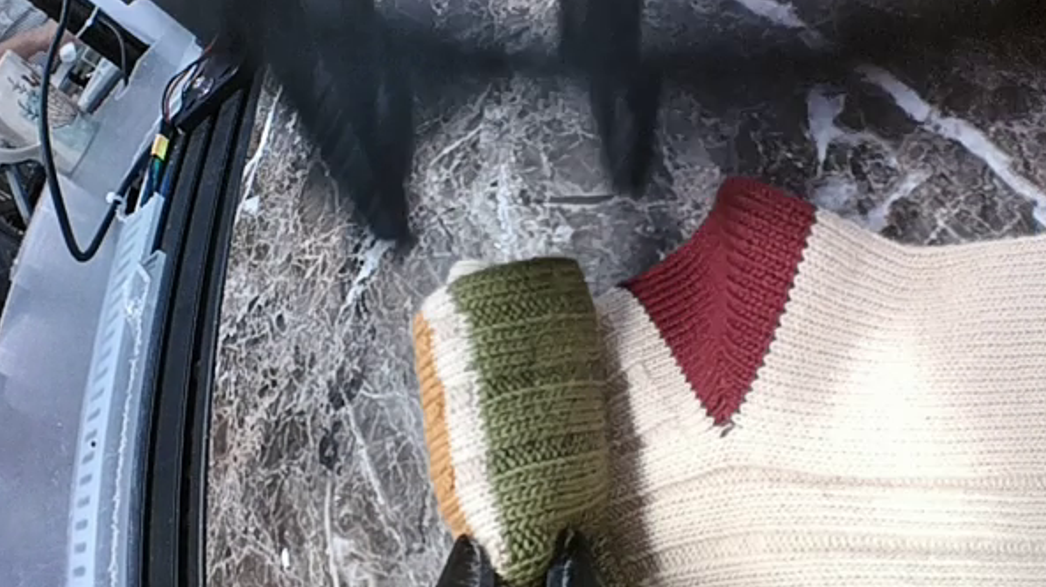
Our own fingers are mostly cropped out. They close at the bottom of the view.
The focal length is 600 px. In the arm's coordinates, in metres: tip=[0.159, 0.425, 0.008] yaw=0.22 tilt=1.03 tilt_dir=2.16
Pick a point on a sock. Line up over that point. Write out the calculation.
Sock: at (851, 429)
Spot straight below the gripper: (522, 561)
Error right in the picture ≈ 0.055 m
Error up in the picture ≈ 0.015 m
Picture right, in the arm's axes = (cos(yaw), sin(yaw)) = (cos(0.22), sin(0.22)) = (0.976, 0.218)
Picture up, in the arm's axes = (-sin(yaw), cos(yaw)) = (-0.218, 0.976)
Move = error right × picture right + error up × picture up = 0.055 × (0.976, 0.218) + 0.015 × (-0.218, 0.976) = (0.050, 0.027) m
Target = tip + move = (0.159, 0.425) + (0.050, 0.027) = (0.209, 0.452) m
Length of the move = √(0.050² + 0.027²) = 0.057 m
Already lined up (within 0.02 m)? 0.057 ≥ 0.02, so no
